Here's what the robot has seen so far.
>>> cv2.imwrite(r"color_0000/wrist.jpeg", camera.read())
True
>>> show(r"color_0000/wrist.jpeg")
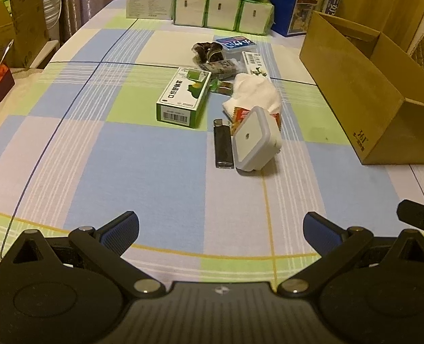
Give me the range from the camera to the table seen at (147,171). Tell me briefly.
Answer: I'd estimate 29.6 centimetres.
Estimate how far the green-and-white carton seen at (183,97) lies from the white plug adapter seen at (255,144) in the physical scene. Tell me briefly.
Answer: Somewhere around 13.4 centimetres.
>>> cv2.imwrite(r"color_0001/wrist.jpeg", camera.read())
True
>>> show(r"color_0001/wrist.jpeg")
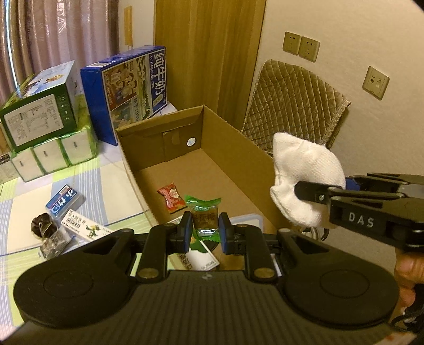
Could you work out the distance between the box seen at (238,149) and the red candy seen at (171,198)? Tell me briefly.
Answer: Roughly 17.1 centimetres in a straight line.
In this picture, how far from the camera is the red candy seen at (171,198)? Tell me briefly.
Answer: Roughly 40.1 centimetres from the viewpoint.
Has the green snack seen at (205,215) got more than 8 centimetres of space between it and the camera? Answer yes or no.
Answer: yes
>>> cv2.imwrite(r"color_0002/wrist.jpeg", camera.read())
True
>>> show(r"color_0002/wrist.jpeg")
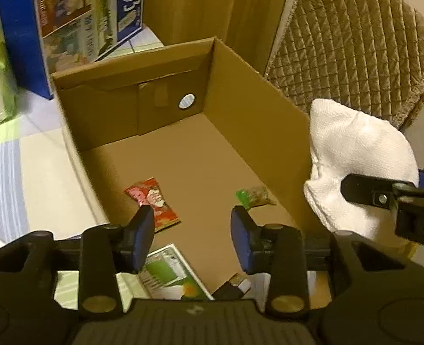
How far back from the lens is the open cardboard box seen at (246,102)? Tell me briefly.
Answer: Depth: 39.0 centimetres.
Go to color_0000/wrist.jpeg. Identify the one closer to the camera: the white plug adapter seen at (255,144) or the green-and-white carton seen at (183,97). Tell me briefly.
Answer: Closer: the white plug adapter
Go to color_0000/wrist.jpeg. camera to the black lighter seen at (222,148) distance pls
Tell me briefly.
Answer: The camera is 32.3 centimetres from the black lighter seen at (222,148).
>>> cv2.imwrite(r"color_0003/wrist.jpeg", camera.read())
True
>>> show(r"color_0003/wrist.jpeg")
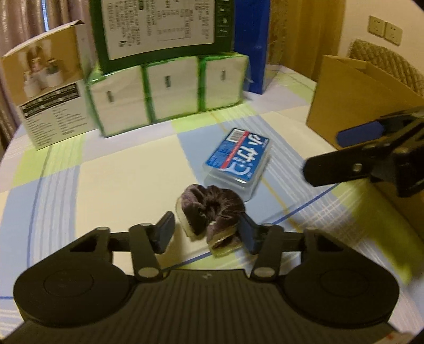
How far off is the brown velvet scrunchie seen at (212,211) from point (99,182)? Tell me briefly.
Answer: About 15.4 centimetres, straight-line.
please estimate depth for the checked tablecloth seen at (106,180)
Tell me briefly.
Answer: It's roughly 22.1 centimetres from the lens.
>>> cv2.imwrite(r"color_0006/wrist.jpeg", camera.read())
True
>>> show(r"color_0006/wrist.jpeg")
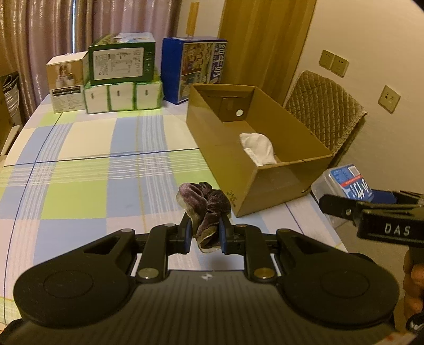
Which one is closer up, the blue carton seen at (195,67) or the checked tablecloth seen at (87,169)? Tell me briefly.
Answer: The checked tablecloth sits closer.
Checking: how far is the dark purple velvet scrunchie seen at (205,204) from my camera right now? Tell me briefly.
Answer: The camera is 15.3 centimetres from the dark purple velvet scrunchie seen at (205,204).
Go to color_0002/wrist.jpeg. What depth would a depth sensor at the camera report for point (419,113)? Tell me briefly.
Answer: It's 64.9 centimetres away.
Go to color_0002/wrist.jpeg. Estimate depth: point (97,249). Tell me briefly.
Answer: Its depth is about 8.6 centimetres.
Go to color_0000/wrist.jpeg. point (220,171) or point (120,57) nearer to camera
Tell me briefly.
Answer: The nearer one is point (220,171).
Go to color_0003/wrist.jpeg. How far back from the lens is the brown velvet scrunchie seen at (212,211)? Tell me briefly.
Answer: It's roughly 15.2 centimetres from the lens.
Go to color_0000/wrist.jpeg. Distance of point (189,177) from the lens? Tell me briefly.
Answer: Roughly 29.8 centimetres.
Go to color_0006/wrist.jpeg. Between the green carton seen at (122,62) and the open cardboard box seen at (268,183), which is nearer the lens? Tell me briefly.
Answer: The nearer one is the open cardboard box.
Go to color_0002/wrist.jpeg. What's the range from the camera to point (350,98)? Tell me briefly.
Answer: Its depth is about 72.0 centimetres.
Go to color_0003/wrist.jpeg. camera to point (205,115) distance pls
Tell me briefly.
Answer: The camera is 32.0 centimetres from point (205,115).
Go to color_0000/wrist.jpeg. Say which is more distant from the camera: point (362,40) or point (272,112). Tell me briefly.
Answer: It's point (362,40).
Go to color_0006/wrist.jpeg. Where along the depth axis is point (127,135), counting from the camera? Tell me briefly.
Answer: Roughly 50.6 centimetres from the viewpoint.
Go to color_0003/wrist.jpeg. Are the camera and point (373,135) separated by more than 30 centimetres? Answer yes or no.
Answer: no
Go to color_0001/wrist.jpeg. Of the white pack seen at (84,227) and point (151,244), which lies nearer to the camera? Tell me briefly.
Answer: Closer: point (151,244)
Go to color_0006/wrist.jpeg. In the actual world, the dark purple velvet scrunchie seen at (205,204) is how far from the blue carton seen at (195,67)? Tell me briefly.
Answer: Roughly 62.1 centimetres in a straight line.
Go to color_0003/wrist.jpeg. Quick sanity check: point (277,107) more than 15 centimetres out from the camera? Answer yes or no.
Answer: yes
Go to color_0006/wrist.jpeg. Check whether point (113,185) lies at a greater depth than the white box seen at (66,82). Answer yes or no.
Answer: no
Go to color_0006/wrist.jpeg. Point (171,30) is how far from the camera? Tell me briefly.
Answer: It's about 127.1 centimetres away.
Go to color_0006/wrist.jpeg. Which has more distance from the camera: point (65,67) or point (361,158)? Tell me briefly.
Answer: Point (361,158) is farther.
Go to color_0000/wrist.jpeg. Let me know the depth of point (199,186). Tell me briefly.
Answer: It's about 29.3 centimetres away.
